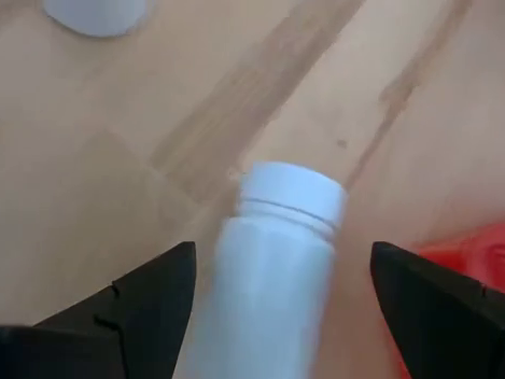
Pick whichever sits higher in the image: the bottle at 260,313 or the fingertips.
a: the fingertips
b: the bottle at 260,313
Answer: a
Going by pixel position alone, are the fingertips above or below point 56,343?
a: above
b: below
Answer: a
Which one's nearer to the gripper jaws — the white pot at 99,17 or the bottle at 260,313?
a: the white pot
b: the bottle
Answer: b
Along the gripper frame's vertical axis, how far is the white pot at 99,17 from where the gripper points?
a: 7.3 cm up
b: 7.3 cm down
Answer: a
